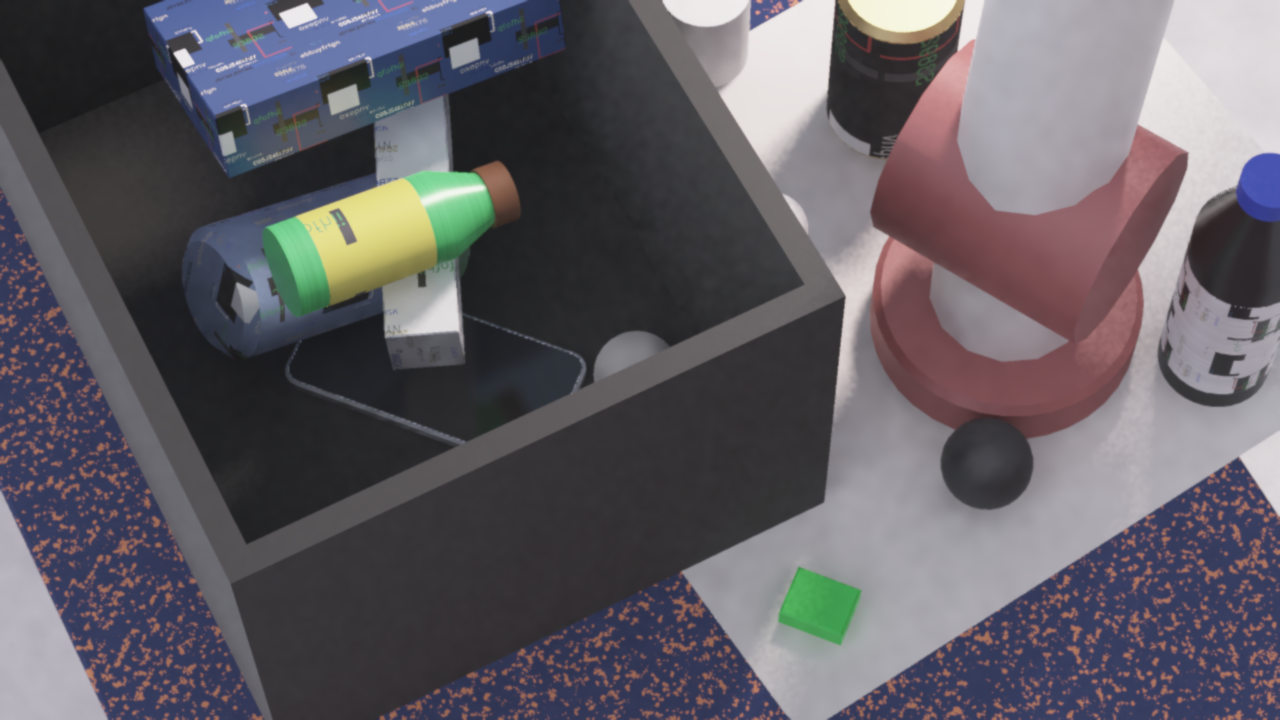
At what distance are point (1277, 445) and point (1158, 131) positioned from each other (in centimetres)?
69.8

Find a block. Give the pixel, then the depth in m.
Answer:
(819,606), 1.567 m

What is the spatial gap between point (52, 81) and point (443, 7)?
267 millimetres

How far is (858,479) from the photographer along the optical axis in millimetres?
1614

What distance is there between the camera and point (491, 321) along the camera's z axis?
1.654 m

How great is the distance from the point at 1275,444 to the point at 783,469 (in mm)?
900

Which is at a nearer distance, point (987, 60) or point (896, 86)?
point (987, 60)

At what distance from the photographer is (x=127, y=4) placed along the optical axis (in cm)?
165.2

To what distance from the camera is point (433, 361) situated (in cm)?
157.2

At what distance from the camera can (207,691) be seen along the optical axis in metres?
1.565

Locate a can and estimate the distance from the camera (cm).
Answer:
(885,65), 161.5 cm

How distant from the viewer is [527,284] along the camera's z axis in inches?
65.52

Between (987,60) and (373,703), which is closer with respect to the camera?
(987,60)

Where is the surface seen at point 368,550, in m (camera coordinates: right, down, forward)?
(-0.119, 0.083, 1.391)

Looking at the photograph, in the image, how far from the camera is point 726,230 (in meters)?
1.501

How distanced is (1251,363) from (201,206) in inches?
21.83

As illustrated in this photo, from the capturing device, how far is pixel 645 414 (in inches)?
55.67

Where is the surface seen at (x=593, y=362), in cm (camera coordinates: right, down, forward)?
(-2.4, 0.1, 164.3)

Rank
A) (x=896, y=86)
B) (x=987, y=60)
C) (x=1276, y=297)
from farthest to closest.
(x=896, y=86) → (x=1276, y=297) → (x=987, y=60)
